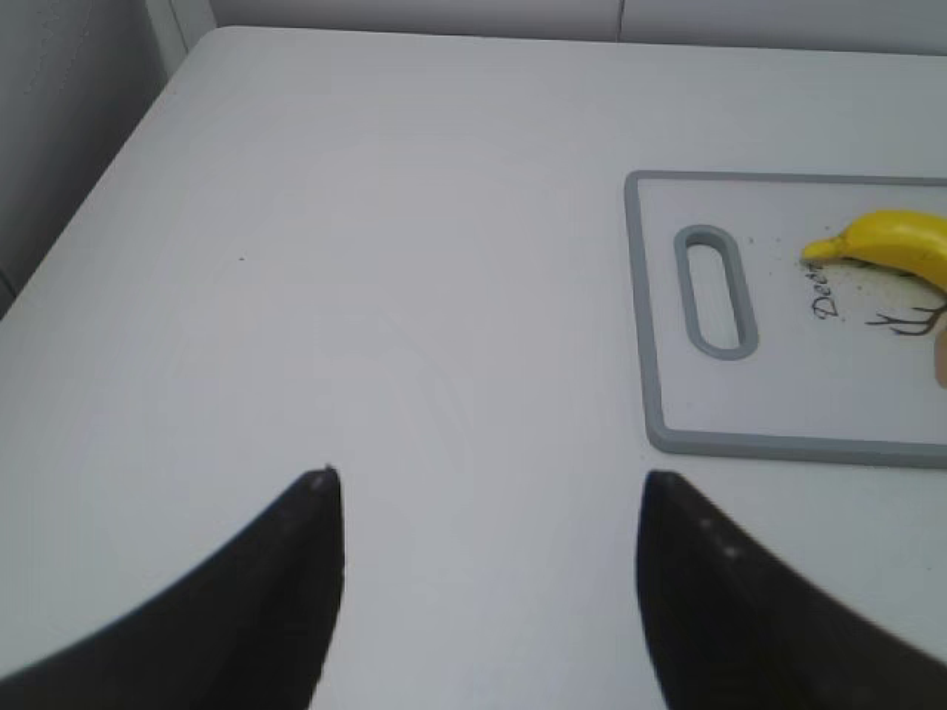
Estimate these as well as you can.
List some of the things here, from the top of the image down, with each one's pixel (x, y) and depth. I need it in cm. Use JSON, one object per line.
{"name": "yellow banana", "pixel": [916, 243], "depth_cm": 42.9}
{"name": "gray cutting board", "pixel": [747, 349], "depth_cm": 41.2}

